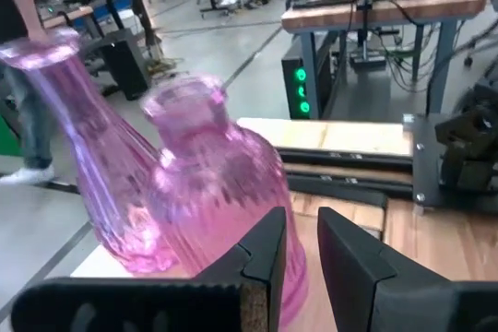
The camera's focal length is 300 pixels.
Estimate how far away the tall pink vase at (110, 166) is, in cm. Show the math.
Actual span ≈ 14.0 cm
Edges: (41, 43), (168, 268)
Span in pixels = √((168 − 41)² + (268 − 43)²) = 258 px
Depth = focal length × actual span ÷ span in pixels = 300 × 14.0 ÷ 258 = 16.3 cm
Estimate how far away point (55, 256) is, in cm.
157.2
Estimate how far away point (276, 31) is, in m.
4.045
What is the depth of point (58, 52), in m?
0.134
